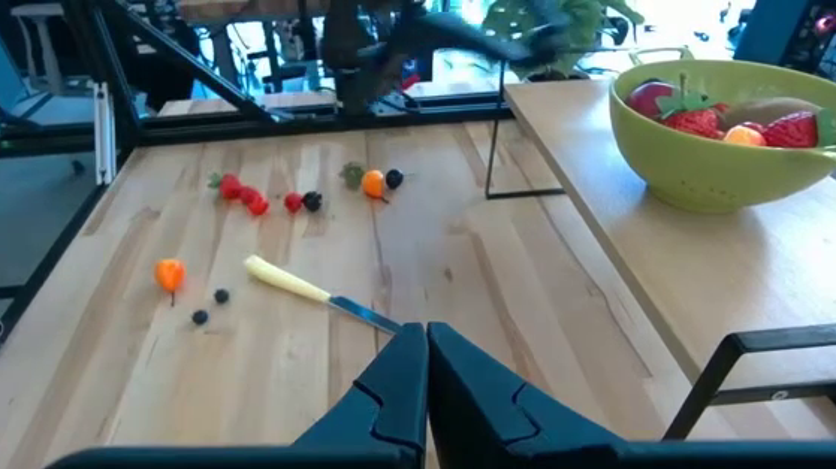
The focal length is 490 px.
Relative to the jaws, the side-to-side position of the knife at (268,274) is 13.7 centimeters to the left.
The gap from the gripper tips to the bowl at (711,176) is around 26.3 centimeters.
Moving straight along its axis, the tool tip reaches the level of the knife at (268,274) after 38.1 centimeters.
